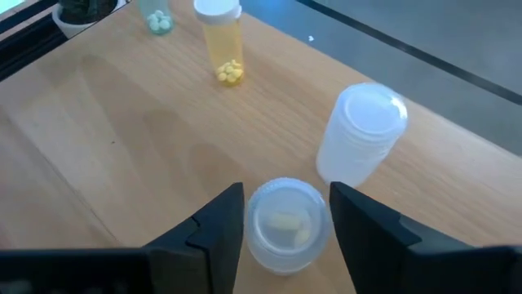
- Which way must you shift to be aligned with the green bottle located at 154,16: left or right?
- Left.
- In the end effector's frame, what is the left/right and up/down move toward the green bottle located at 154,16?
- 10.6 cm to the left, 8.1 cm up.
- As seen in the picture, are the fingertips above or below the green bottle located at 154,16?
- Below.
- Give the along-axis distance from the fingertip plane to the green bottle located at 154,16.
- Approx. 15.2 cm.
